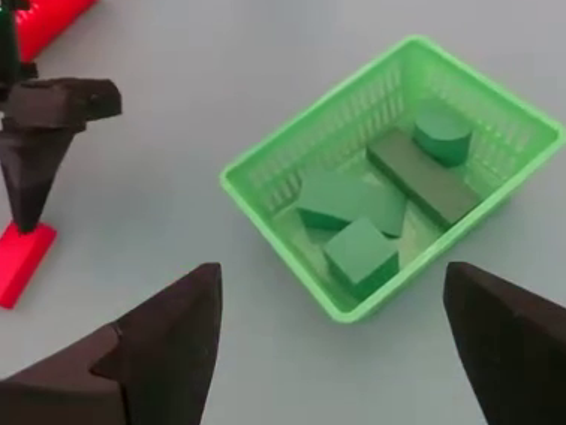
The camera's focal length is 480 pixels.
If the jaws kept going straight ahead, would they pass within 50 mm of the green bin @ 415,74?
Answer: No.
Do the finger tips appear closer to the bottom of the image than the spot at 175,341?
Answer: No.
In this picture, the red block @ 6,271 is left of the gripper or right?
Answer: left
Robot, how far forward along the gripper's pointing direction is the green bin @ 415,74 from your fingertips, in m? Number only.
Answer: 0.21
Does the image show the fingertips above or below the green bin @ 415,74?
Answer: Below.
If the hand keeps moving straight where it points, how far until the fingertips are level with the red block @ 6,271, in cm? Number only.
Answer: 18
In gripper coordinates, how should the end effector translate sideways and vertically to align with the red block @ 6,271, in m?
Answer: 0.20 to the left, then 0.10 down
